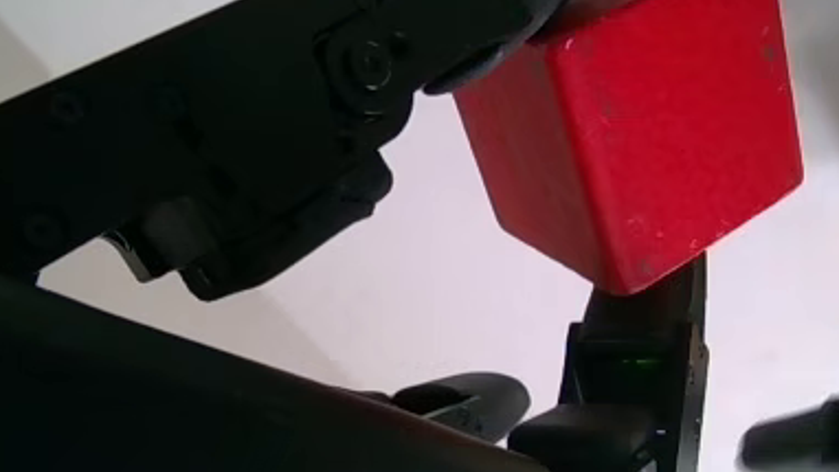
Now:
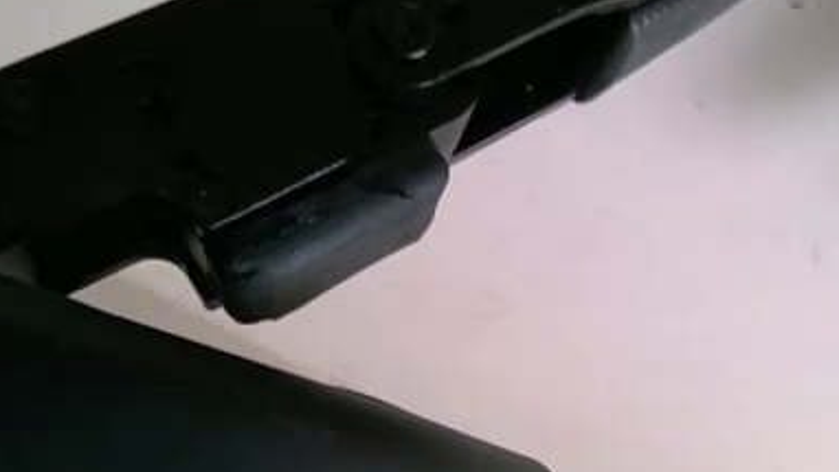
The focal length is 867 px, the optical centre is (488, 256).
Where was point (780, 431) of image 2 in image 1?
[539, 360]
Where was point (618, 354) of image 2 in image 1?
[409, 226]
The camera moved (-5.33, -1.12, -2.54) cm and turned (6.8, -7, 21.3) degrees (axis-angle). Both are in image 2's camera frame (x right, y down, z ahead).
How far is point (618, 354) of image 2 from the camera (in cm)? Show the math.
In image 1: (409, 226)
Lens distortion: small
With the camera's turn undone = (409, 226) rotated by (-6.8, 7, -21.3) degrees = (526, 338)
Disparity in x = 526 - 618 = -92 px
Pixels from centre = 526 - 488 = 38 px
Depth = (focal length × move right - pixels from centre × move ahead) / disparity = (867 × (-5.33) - 38 × (-2.54)) / (-92) = (-4621.11 - (-96.52)) / (-92) = -4524.59 / (-92) = 49.2 cm
